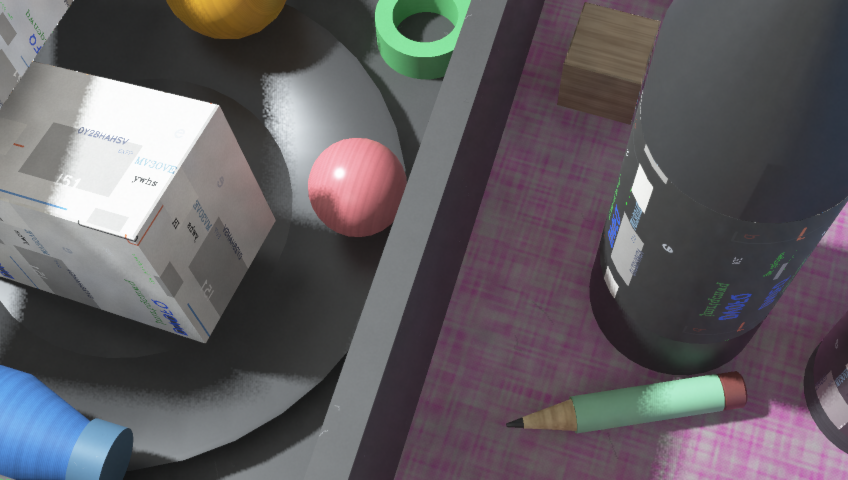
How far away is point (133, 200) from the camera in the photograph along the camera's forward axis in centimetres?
40.6

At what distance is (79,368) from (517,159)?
0.220m

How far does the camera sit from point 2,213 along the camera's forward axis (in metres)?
0.430

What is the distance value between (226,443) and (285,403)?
0.029m

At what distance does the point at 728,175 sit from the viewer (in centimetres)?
33.3

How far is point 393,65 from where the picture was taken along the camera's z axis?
1.807 feet

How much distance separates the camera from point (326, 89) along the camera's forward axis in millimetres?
535

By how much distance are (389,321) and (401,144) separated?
0.179 metres

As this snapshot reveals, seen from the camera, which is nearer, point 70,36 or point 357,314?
point 357,314

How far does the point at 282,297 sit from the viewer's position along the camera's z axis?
0.495 meters

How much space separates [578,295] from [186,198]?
0.600 feet

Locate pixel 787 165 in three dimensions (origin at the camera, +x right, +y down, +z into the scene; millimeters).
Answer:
(103, -21, 319)

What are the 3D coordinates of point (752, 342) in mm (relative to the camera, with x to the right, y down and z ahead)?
(144, 45, 493)

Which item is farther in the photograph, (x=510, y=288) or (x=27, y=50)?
(x=510, y=288)

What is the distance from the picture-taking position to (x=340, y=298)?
19.23 inches

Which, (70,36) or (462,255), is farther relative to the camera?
(70,36)

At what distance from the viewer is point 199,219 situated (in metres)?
0.433
